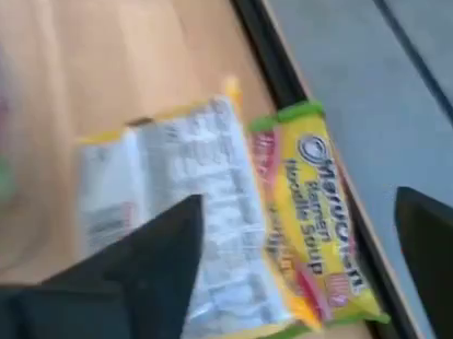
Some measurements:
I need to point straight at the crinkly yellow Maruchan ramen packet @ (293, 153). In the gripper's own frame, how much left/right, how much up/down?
right by 1.0 cm, then down by 2.1 cm

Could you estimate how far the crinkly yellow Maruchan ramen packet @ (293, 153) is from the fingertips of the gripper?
approx 11.1 cm

